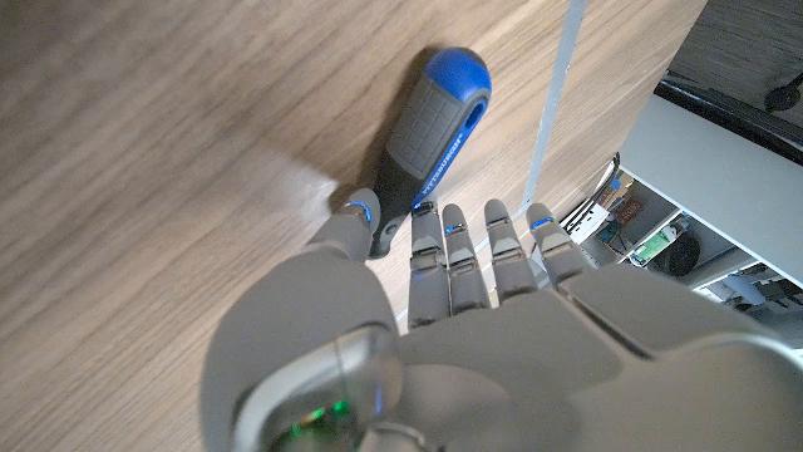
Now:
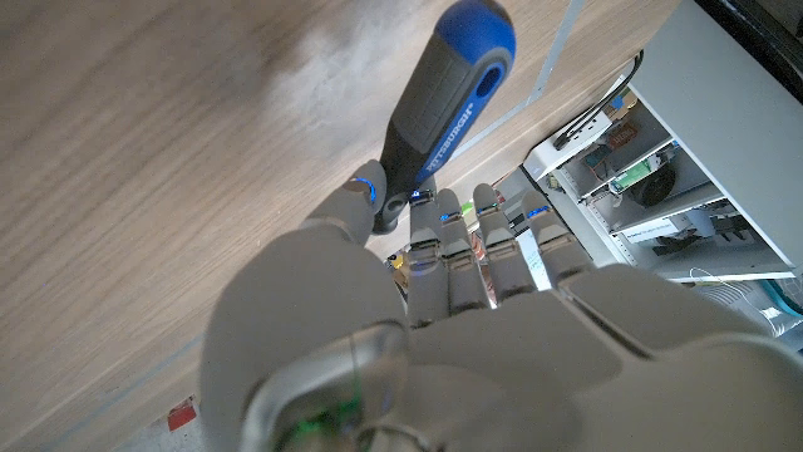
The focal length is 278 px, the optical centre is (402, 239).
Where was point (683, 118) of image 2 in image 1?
[685, 192]
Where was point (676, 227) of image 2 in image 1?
[719, 297]
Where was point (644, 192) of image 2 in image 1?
[670, 263]
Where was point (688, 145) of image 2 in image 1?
[697, 213]
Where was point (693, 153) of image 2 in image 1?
[706, 221]
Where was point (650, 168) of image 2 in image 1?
[668, 239]
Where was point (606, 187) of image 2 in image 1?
[628, 261]
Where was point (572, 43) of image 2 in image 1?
[550, 163]
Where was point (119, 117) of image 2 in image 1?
[168, 298]
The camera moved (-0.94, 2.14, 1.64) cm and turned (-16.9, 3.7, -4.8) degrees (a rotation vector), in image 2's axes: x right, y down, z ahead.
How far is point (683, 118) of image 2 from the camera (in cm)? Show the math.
Match in image 1: (685, 192)
Lens distortion: small, but non-square pixels can throw off triangulation
Depth by eye: about 118.6 cm
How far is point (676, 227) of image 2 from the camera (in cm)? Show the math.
Match in image 1: (719, 297)
Lens distortion: small
With the camera's turn undone = (719, 297) rotated by (16.9, -3.7, 4.8) degrees = (670, 236)
Disparity in y = 236 - 227 = 9 px, too small to triangulate
Depth by eye: about 154.8 cm
